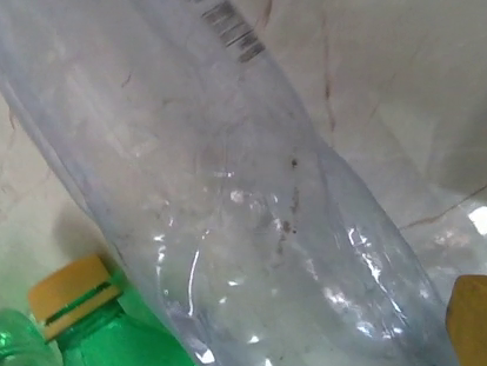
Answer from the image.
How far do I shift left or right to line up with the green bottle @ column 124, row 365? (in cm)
3.6cm to the left or so.
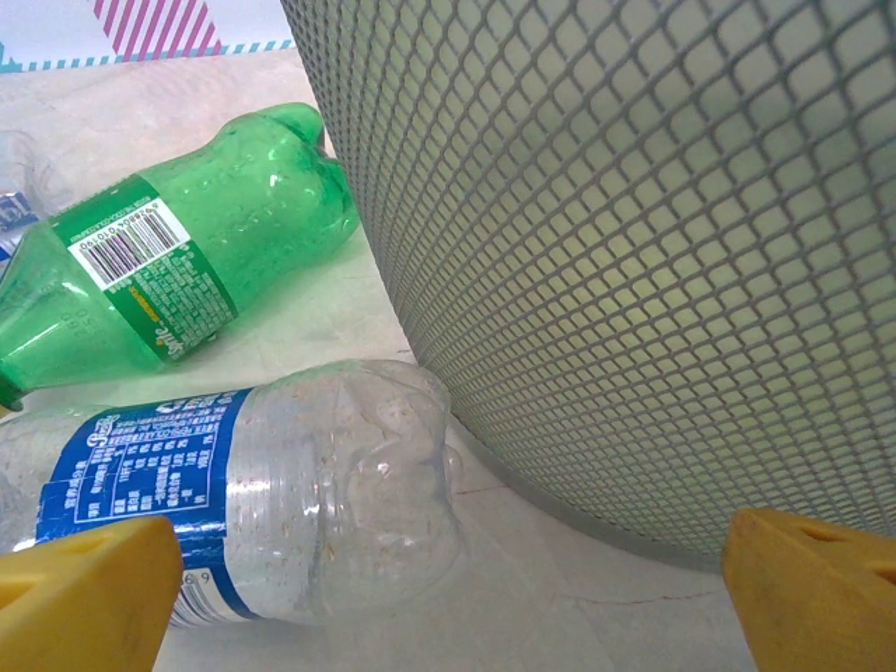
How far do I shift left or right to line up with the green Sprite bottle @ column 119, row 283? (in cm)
10.1cm to the left or so.
